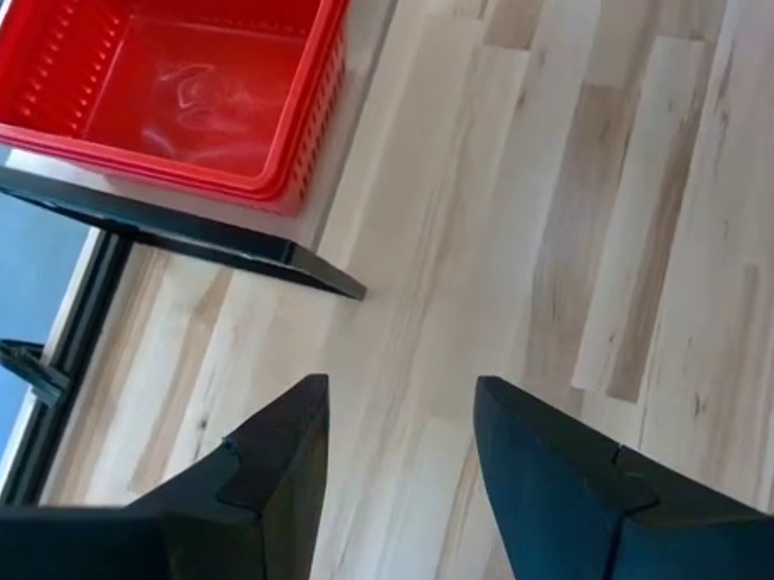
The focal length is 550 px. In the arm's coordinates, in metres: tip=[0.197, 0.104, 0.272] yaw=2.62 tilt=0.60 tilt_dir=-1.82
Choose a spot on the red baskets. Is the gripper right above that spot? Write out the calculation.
Red baskets: pixel (159, 84)
Spot straight below the gripper: (454, 426)
Offset right in the picture ≈ -0.150 m
Offset up in the picture ≈ 0.183 m
Picture right, in the arm's axes = (cos(yaw), sin(yaw)) = (cos(2.62), sin(2.62)) = (-0.867, 0.498)
Picture up, in the arm's axes = (-sin(yaw), cos(yaw)) = (-0.498, -0.867)
Move = offset right × picture right + offset up × picture up = -0.150 × (-0.867, 0.498) + 0.183 × (-0.498, -0.867) = (0.039, -0.233) m
Goal = tip + move = (0.197, 0.104) + (0.039, -0.233) = (0.236, -0.129) m
Length of the move = √(0.039² + (-0.233)²) = 0.236 m
Lined up (within 0.02 m)? 0.236 ≥ 0.02, so no
